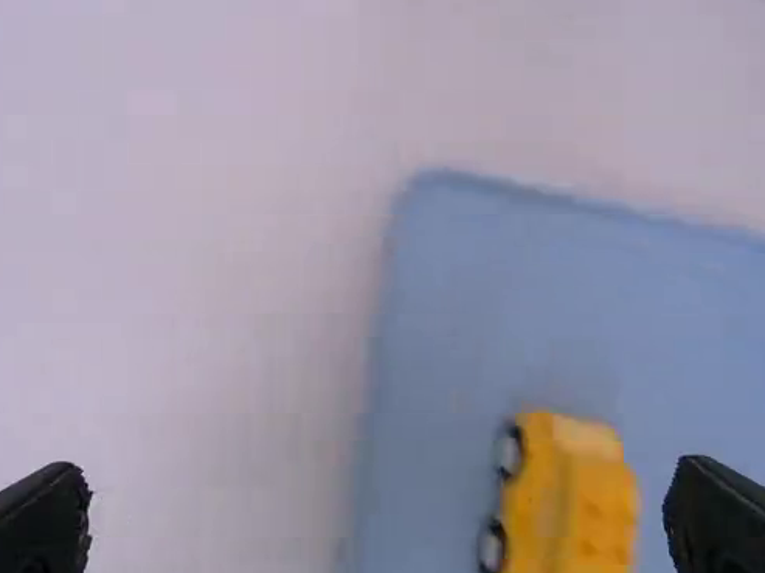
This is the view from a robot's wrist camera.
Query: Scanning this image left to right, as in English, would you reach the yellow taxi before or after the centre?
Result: after
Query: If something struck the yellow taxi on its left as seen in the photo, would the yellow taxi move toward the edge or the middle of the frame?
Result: the edge
